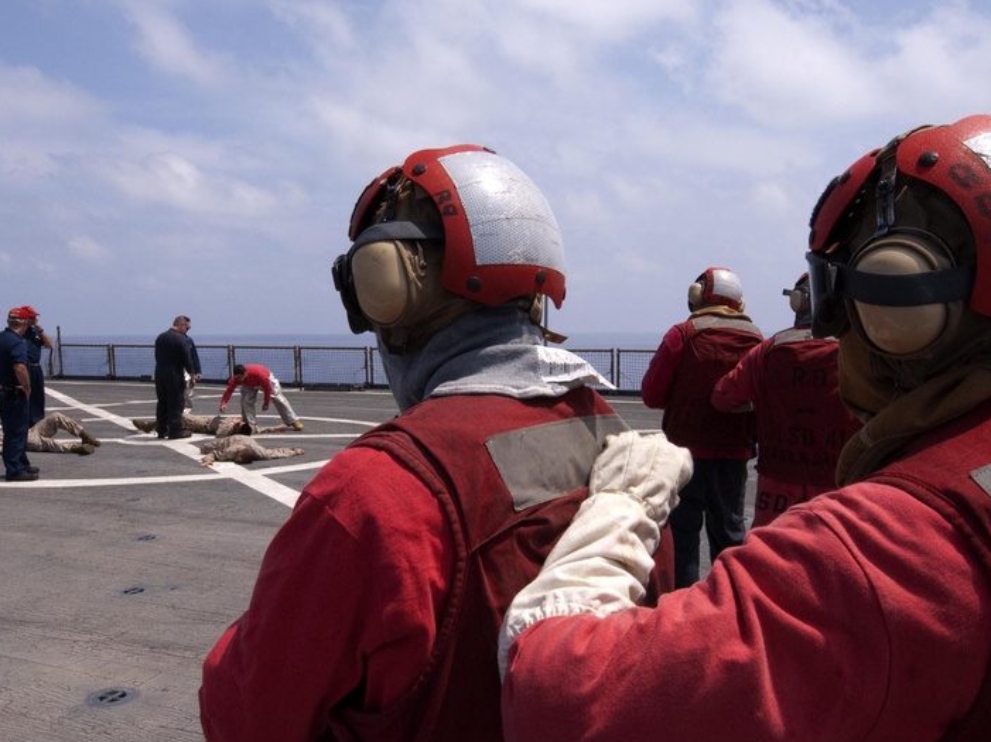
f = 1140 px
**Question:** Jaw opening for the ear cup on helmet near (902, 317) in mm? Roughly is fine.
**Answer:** It's about 95 mm across.

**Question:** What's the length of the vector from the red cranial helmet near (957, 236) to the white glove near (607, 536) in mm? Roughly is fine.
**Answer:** It comes to 405 mm.

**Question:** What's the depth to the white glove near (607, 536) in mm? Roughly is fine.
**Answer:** 1052 mm, roughly.

